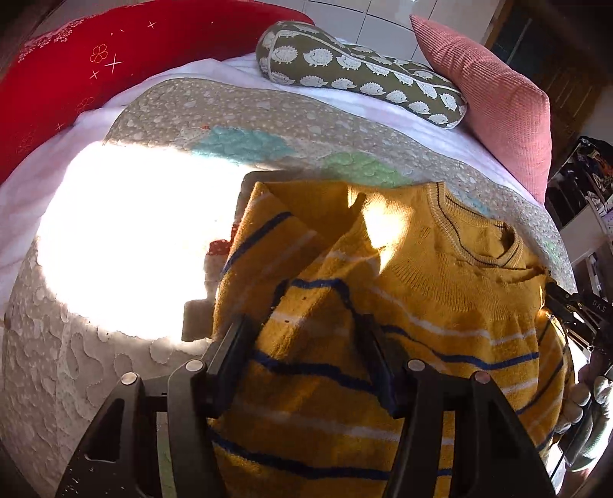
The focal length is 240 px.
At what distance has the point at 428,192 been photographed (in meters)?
0.197

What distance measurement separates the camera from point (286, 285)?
13.0cm

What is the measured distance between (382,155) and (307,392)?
23.6 centimetres

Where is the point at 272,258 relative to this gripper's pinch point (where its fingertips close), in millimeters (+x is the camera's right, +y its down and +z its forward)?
(-19, -34, 3)

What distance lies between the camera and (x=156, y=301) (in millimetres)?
125

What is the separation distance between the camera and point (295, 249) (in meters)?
0.142

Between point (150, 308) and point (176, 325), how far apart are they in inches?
0.83

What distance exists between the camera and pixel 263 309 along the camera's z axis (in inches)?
4.70

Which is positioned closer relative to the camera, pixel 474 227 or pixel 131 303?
pixel 131 303

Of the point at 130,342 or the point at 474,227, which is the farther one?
the point at 474,227

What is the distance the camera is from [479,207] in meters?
0.231

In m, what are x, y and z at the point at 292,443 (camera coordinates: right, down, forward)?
(-0.006, 0.083, 0.081)

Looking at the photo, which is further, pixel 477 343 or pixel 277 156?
pixel 277 156

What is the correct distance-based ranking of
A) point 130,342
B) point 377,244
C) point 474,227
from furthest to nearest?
point 474,227 > point 377,244 > point 130,342

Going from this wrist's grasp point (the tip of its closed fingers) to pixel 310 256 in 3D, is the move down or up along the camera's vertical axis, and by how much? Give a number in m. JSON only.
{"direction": "up", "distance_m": 0.035}

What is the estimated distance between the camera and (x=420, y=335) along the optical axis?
0.410ft

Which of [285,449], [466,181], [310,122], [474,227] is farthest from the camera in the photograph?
[466,181]

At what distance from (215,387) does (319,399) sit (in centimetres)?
4.9

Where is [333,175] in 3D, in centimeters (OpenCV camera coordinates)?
(2.5, -7.4, 20.4)

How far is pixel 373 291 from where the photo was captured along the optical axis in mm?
133

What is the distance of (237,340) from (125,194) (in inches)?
6.49

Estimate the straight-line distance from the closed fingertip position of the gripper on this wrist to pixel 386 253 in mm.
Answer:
72

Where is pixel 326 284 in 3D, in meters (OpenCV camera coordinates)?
(0.010, 0.013, 0.113)

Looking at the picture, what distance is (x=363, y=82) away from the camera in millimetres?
296

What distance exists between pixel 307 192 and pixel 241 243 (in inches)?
2.64

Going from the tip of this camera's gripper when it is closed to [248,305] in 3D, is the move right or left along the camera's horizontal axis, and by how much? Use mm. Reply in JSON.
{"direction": "left", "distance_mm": 29}

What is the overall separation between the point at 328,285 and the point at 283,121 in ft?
0.651
